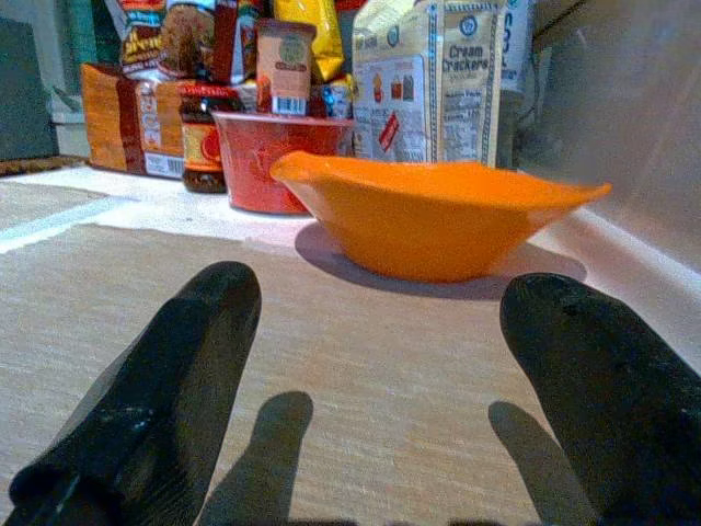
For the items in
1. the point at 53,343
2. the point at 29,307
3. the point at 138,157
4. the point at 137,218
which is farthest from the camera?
the point at 138,157

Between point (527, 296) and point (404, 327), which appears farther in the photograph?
point (404, 327)

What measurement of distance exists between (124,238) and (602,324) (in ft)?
0.96

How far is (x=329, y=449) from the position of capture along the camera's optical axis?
0.404ft

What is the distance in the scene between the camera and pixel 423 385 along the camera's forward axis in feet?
0.51

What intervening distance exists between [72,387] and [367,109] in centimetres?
35.6

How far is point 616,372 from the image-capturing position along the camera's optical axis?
0.07 m

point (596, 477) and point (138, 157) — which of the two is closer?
point (596, 477)

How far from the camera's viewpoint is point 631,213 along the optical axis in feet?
0.84

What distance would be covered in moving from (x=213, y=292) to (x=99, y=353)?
10.7 centimetres

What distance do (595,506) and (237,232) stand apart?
28.6cm

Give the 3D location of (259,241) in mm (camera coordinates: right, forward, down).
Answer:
(-63, 306, -11)

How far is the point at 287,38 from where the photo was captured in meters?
0.37

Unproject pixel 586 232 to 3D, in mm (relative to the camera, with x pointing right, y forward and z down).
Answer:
(157, 294, -17)

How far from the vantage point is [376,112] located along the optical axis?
1.367 feet

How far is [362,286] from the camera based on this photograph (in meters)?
0.24

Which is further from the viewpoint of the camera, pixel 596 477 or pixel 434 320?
pixel 434 320

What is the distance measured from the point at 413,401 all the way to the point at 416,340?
0.141ft

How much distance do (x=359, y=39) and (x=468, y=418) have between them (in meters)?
0.37

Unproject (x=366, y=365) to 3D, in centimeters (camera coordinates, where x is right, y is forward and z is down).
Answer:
(0.6, 16.6, 4.0)

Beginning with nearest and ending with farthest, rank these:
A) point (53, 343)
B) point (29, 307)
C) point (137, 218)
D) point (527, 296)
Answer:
point (527, 296)
point (53, 343)
point (29, 307)
point (137, 218)

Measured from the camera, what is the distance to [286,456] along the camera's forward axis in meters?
0.12

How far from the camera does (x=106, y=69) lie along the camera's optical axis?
51.7 cm
